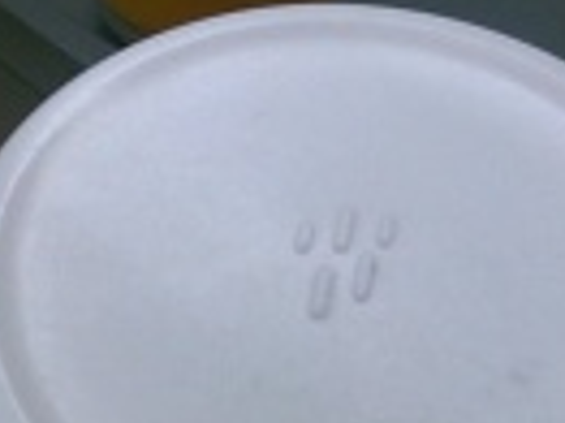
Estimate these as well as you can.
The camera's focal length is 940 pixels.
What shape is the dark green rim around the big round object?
Curved, but it's white, not green

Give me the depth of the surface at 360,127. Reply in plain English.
Roughly 8.6cm from the viewpoint.

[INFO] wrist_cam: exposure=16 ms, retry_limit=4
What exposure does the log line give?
The log line gives an exposure of 16 ms.

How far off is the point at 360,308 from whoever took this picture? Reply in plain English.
7.5cm from the camera.

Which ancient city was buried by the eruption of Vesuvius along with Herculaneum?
Pompeii

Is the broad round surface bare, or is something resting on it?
Bare, apart from small marks

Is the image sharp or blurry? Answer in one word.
Blurry

